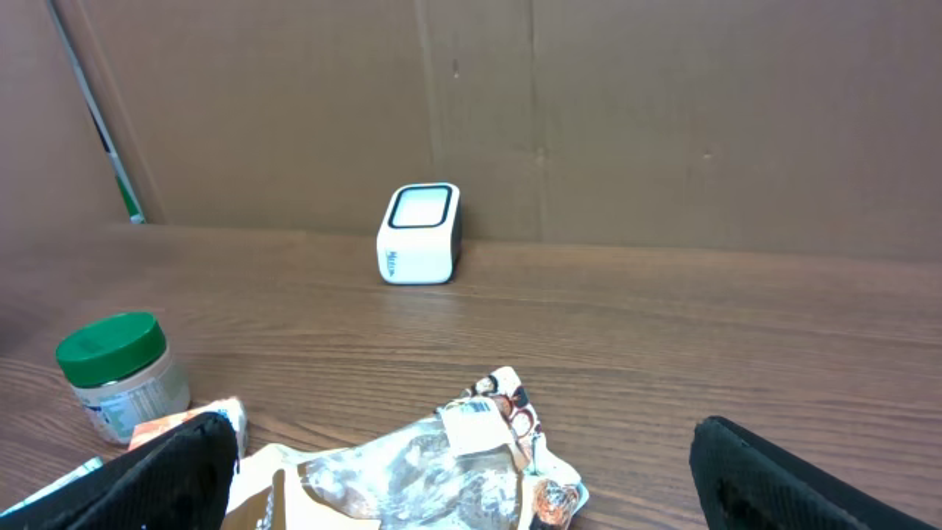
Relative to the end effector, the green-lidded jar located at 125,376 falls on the left.
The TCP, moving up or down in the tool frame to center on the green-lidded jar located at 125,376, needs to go 14.7 cm down.
